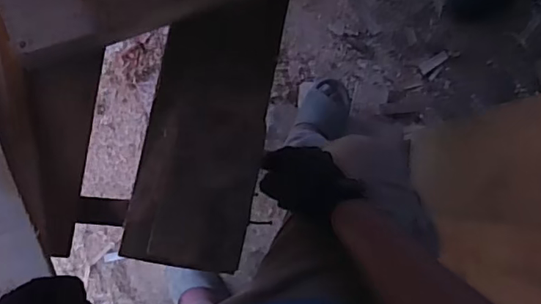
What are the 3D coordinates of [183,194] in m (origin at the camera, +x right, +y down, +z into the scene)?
(-0.114, 0.055, 0.666)

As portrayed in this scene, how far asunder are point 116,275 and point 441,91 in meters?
1.055

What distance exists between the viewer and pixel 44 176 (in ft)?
2.131

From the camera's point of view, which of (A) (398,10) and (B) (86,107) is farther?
(A) (398,10)

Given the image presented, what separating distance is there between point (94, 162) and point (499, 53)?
1.215 metres

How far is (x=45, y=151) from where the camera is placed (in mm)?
649

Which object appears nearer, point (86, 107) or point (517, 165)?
point (86, 107)

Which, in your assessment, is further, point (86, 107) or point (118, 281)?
point (118, 281)

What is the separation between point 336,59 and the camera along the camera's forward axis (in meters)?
1.475

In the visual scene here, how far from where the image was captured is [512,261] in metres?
0.842

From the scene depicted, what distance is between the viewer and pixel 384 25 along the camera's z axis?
1.498 meters

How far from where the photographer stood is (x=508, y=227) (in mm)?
866

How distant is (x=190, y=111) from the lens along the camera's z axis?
0.676m

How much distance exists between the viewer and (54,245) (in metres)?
0.656

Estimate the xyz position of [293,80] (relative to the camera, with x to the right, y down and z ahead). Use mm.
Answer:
(58, -194, 1433)

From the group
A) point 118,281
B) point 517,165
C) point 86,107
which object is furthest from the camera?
point 118,281

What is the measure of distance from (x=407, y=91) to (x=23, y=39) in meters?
1.124

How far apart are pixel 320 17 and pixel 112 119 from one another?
64.0cm

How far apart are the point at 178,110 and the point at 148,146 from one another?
0.202ft

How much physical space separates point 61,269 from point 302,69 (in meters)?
0.886

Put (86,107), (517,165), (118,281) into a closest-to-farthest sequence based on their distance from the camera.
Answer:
1. (86,107)
2. (517,165)
3. (118,281)

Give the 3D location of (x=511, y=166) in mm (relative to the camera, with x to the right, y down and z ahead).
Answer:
(388, 24, 882)

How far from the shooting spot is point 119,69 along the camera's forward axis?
4.330 ft
